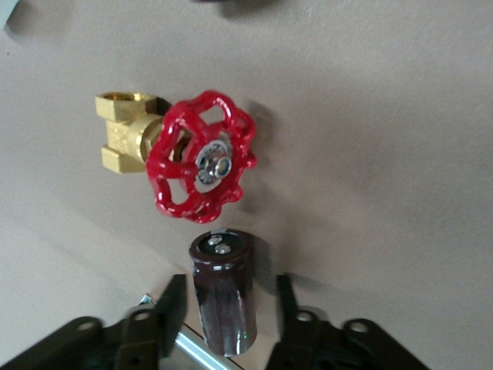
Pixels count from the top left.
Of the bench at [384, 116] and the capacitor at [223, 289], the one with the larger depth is the capacitor.
